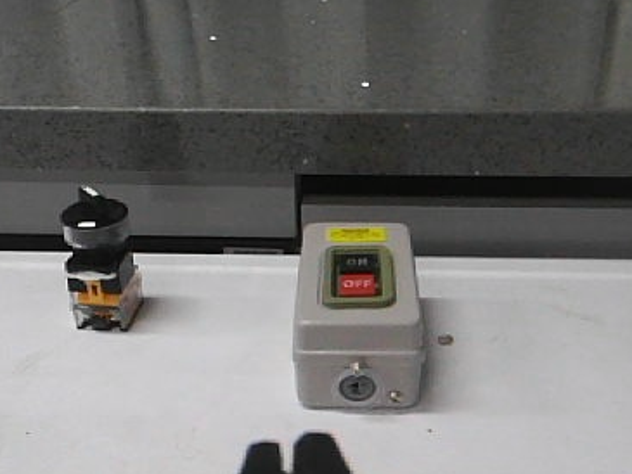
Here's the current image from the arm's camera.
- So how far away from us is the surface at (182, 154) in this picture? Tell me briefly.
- Looks like 49.4 cm.
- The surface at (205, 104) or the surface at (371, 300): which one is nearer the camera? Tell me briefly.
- Closer: the surface at (371, 300)
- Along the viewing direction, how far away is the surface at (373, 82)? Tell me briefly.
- About 52.5 cm from the camera.
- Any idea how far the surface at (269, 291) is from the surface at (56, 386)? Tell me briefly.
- About 13.4 cm, straight-line.
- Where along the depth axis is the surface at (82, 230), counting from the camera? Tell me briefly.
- 42.6 cm or so.
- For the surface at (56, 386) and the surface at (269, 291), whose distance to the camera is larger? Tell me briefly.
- It would be the surface at (269, 291).
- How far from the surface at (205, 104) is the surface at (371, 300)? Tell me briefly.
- Around 17.7 cm, point to point.
